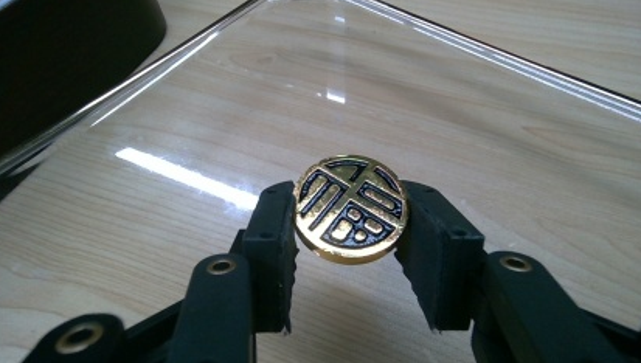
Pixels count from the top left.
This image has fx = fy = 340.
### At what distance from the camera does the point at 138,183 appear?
169 millimeters

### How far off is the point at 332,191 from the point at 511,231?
102 millimeters

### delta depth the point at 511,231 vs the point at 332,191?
57 millimeters

